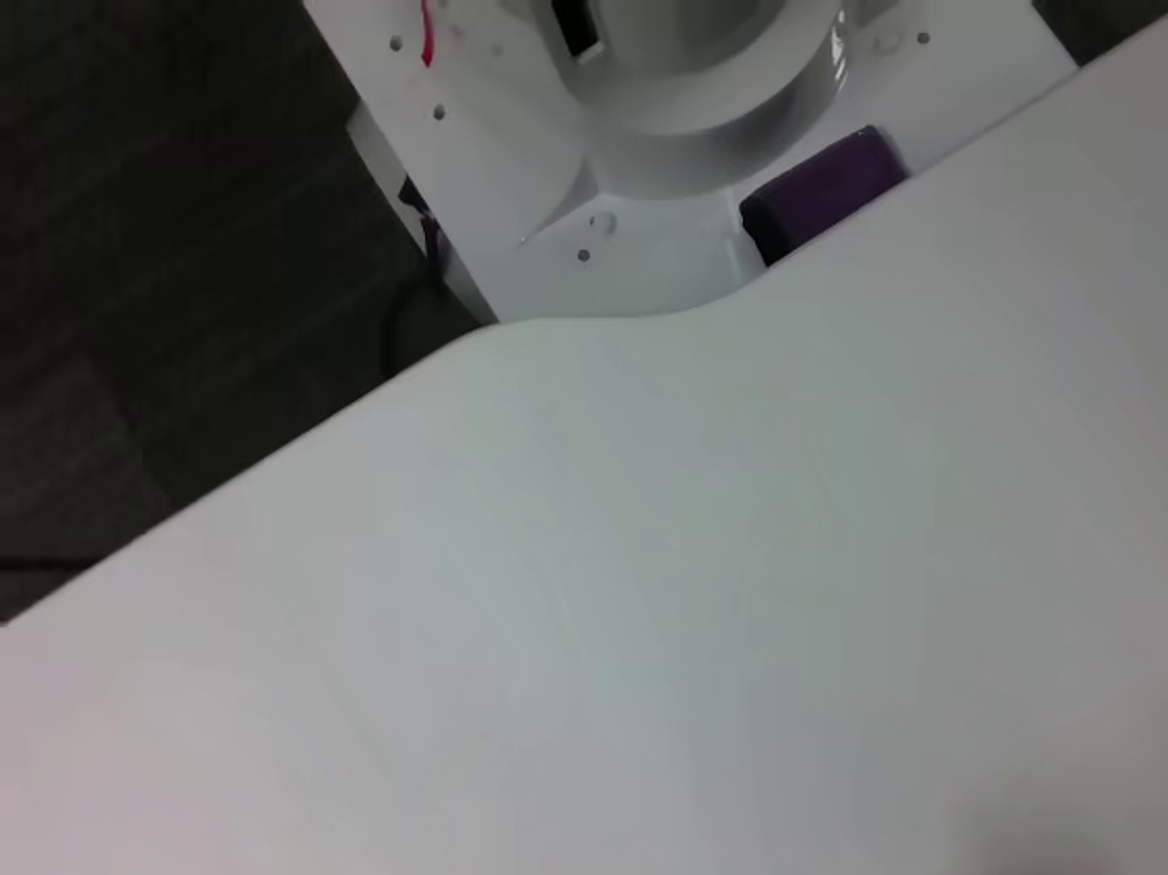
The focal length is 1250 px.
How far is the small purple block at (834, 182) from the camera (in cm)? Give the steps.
Physical span ≈ 10.1 cm
Endpoints: (750, 235), (893, 147)
Span in the image = √((893 − 750)² + (235 − 147)²) = 168 px
Distance = focal length × physical span / span in the image = 1250 × 10.1 / 168 = 75.1 cm
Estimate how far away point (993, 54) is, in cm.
79.3
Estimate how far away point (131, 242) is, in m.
1.12
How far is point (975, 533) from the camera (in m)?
0.26
